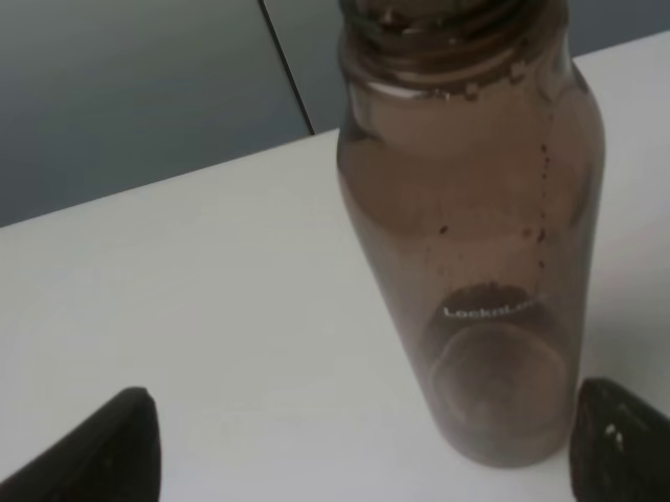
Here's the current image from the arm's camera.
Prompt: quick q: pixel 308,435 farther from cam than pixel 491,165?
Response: yes

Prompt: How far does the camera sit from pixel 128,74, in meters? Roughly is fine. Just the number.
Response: 0.48

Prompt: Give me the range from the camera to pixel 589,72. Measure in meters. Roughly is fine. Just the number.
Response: 0.39

